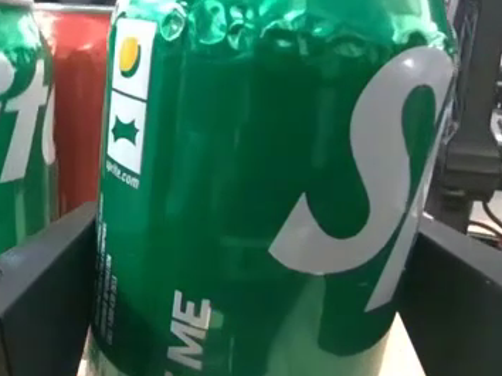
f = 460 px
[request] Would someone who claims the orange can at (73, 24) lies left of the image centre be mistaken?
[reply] No.
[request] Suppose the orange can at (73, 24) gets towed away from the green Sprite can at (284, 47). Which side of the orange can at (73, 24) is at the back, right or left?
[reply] Right.
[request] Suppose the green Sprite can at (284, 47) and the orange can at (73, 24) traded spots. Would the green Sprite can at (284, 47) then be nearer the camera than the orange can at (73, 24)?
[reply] No.
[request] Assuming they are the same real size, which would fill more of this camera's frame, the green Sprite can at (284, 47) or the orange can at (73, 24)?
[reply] The green Sprite can.
